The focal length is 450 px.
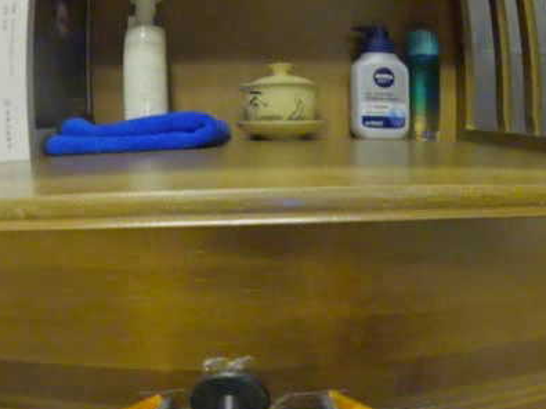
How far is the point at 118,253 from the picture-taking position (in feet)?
0.42

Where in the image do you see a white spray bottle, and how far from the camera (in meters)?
(147, 58), 0.419 meters

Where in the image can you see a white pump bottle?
[379, 86]

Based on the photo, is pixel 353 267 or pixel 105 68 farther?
pixel 105 68

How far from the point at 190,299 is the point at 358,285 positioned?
0.172 feet

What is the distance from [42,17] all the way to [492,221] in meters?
0.37

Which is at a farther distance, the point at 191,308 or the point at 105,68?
the point at 105,68

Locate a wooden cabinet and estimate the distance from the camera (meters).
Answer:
(239,304), 0.134 meters

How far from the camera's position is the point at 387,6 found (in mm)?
462

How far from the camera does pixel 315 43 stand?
0.47 m

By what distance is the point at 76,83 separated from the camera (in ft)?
1.37

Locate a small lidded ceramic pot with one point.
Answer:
(279,98)

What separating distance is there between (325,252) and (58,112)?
33.9 cm

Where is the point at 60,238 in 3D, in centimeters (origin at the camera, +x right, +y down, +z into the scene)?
(-6.6, 1.2, 12.8)

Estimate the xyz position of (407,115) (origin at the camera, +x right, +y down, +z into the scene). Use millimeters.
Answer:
(144, -111, 456)

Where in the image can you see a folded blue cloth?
(136, 133)

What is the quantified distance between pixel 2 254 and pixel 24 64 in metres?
0.24

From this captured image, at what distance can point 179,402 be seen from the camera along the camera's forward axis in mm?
138

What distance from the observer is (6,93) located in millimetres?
296

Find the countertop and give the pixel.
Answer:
[405, 170]

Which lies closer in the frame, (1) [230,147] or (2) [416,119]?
(1) [230,147]

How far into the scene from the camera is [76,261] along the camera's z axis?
129 mm

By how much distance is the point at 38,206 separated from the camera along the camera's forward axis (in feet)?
0.44
